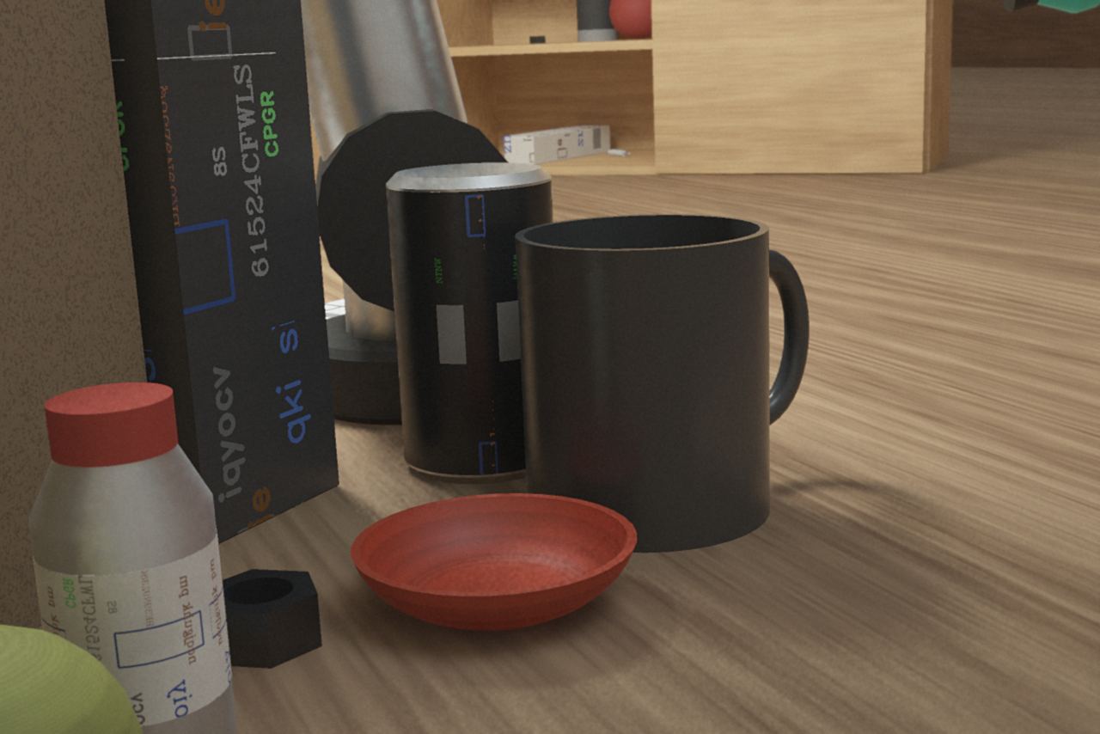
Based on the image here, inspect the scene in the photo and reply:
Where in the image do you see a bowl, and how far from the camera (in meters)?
(494, 559), 0.461 meters

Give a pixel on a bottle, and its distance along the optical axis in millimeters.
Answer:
(134, 556), 326 millimeters

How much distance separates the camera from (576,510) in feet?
1.52

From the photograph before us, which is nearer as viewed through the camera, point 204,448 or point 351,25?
point 204,448

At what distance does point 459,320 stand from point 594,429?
0.09 metres

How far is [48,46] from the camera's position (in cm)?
42.7

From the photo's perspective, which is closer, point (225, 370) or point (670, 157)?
point (225, 370)

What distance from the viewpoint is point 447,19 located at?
184.9 cm

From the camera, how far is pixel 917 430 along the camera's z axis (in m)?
0.60

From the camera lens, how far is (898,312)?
0.85 meters

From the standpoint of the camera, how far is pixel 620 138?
1.96 meters

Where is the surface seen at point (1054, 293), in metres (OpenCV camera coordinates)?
(0.321, -0.047, 0.883)

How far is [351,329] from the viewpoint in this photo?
676 mm

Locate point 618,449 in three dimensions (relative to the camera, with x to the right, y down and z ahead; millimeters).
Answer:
(23, 28, 467)

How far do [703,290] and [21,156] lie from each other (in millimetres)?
216

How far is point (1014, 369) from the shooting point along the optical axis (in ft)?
2.29

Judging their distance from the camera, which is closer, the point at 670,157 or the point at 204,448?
the point at 204,448

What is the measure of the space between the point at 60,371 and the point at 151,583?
0.13 metres

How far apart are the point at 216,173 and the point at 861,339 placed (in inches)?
16.47
